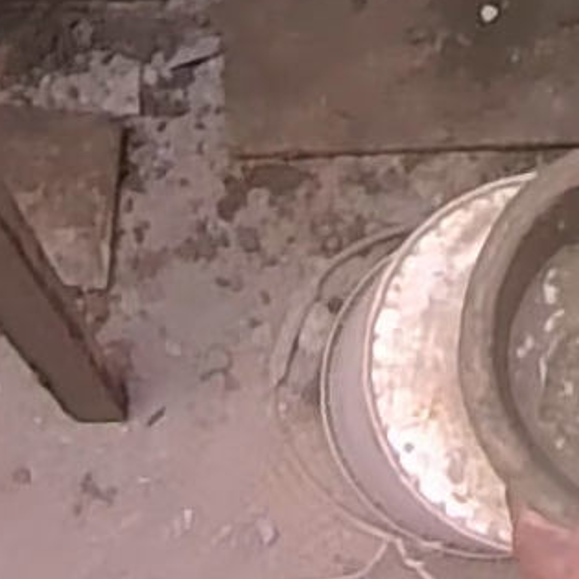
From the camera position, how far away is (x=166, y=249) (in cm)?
115.6

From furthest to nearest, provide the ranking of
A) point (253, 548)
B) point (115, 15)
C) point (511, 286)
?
point (115, 15), point (253, 548), point (511, 286)

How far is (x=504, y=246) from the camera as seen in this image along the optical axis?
66.3 centimetres

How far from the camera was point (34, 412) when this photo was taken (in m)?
1.148

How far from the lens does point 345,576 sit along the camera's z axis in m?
1.108

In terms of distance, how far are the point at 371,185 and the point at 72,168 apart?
292 mm

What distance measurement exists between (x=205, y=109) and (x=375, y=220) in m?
0.209

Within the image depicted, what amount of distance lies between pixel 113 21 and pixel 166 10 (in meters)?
0.060

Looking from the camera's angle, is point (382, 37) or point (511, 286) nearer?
point (511, 286)

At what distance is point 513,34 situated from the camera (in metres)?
1.150

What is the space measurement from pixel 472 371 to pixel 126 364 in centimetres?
55.2

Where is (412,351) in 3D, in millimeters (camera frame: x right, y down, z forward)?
(85, 43, 799)

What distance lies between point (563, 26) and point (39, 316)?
59.6 cm

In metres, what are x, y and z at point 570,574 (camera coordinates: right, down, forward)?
(0.147, 0.149, 0.593)

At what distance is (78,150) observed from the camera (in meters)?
1.149

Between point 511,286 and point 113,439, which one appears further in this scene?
point 113,439

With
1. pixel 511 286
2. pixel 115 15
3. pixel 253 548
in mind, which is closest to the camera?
pixel 511 286

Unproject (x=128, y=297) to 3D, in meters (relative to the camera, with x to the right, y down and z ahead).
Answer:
(-0.160, 0.009, 1.150)

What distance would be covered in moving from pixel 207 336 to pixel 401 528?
0.882ft

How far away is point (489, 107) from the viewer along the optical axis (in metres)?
1.150

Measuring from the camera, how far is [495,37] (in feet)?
3.775

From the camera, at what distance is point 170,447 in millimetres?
1138

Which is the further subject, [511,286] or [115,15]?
[115,15]
